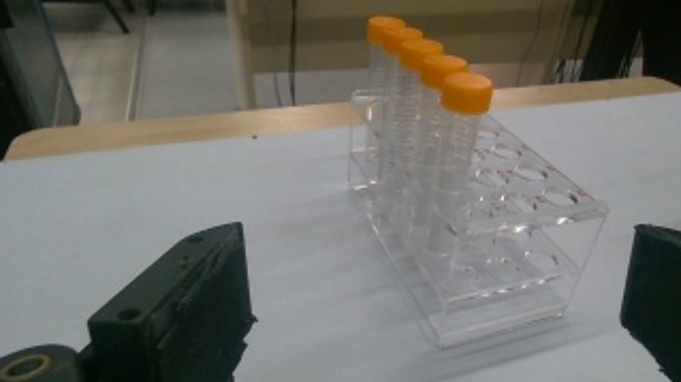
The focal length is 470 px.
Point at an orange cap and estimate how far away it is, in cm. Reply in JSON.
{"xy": [468, 86], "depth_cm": 18.7}
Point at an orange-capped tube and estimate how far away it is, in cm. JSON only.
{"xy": [400, 35], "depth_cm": 24.1}
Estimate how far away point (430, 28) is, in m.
1.585
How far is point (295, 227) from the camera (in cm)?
30.5
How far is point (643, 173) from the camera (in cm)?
39.8
